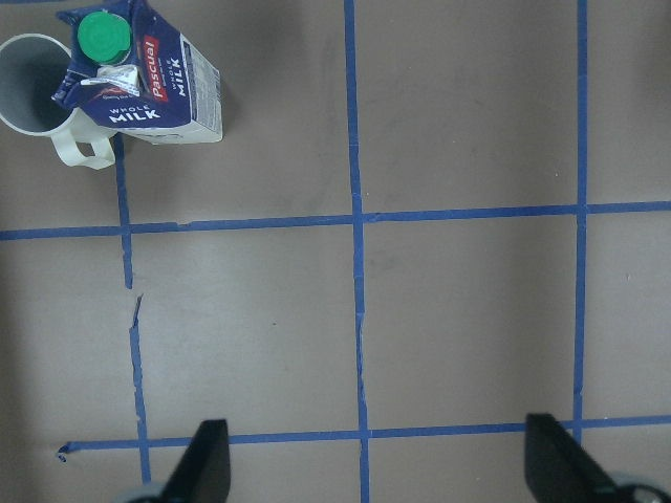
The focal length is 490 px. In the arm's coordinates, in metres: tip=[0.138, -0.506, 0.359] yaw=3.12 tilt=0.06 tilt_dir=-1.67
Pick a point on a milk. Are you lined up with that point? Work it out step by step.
Milk: at (143, 88)
Going straight down, the gripper lands at: (348, 290)
Error right in the image ≈ -0.135 m
Error up in the image ≈ 0.160 m
Image right, in the arm's axes = (cos(yaw), sin(yaw)) = (cos(3.12), sin(3.12)) = (-1.000, 0.022)
Image up, in the arm's axes = (-sin(yaw), cos(yaw)) = (-0.022, -1.000)
Move = error right × image right + error up × image up = -0.135 × (-1.000, 0.022) + 0.160 × (-0.022, -1.000) = (0.131, -0.163) m
Target = tip + move = (0.138, -0.506) + (0.131, -0.163) = (0.269, -0.669) m
Length of the move = √(0.131² + (-0.163)²) = 0.209 m
Lined up (within 0.02 m)? 0.209 ≥ 0.02, so no
